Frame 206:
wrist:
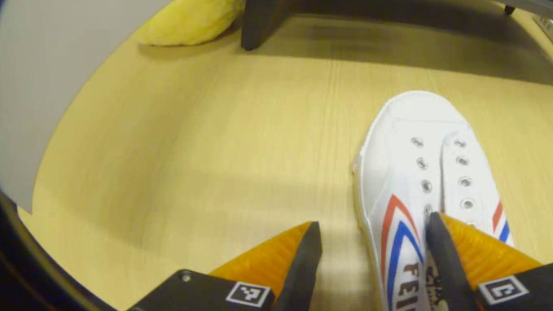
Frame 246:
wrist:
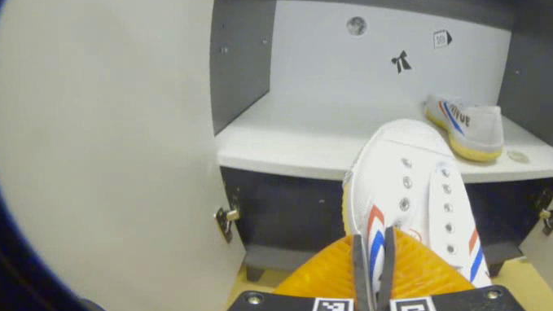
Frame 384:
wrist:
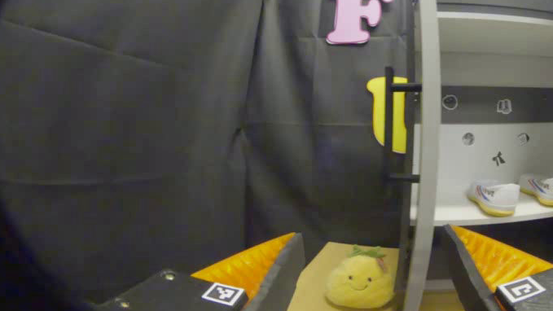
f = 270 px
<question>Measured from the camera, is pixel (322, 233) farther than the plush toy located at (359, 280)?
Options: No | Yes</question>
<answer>Yes</answer>
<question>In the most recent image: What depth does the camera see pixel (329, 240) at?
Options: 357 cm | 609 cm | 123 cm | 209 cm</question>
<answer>123 cm</answer>
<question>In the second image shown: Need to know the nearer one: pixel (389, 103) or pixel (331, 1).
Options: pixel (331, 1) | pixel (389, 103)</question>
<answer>pixel (331, 1)</answer>
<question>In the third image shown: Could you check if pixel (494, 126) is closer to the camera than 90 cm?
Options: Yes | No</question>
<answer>Yes</answer>
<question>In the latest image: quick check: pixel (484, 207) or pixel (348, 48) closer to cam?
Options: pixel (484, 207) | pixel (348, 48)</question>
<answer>pixel (484, 207)</answer>
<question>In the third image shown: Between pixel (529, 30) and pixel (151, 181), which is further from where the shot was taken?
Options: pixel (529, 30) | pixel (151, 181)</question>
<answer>pixel (151, 181)</answer>
